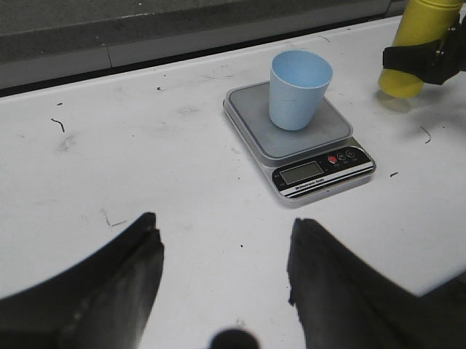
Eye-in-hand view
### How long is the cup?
0.10 m

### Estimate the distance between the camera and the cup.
0.47 m

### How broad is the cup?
0.07 m

